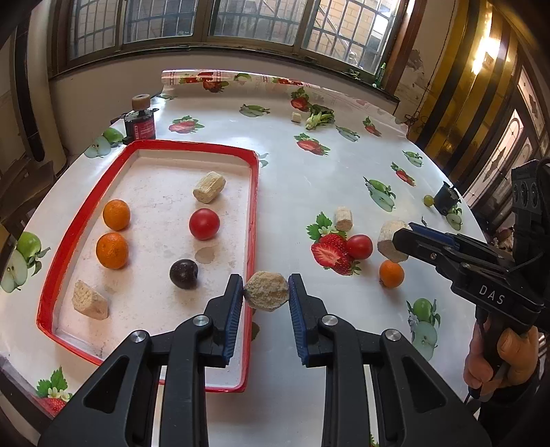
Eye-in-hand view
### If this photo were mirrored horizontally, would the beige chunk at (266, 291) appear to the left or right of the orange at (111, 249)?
left

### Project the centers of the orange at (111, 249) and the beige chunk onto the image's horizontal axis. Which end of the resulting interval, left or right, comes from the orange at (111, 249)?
left

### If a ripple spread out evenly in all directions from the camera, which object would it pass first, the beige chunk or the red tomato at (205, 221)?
the beige chunk

